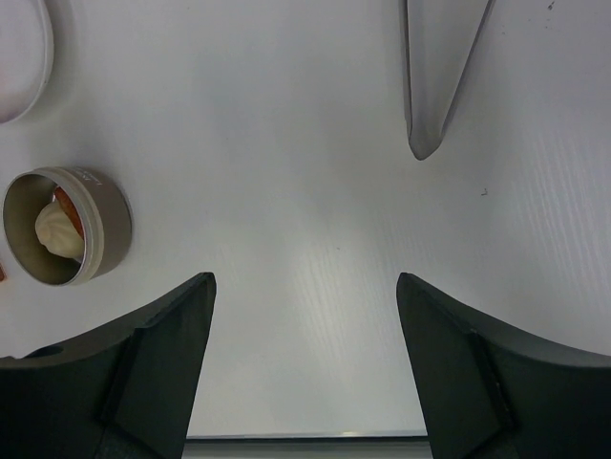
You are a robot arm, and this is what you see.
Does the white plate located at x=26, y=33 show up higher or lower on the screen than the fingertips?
Higher
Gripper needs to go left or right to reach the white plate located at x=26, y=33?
Left
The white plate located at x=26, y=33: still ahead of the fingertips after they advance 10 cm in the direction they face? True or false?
True
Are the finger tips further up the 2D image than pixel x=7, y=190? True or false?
False
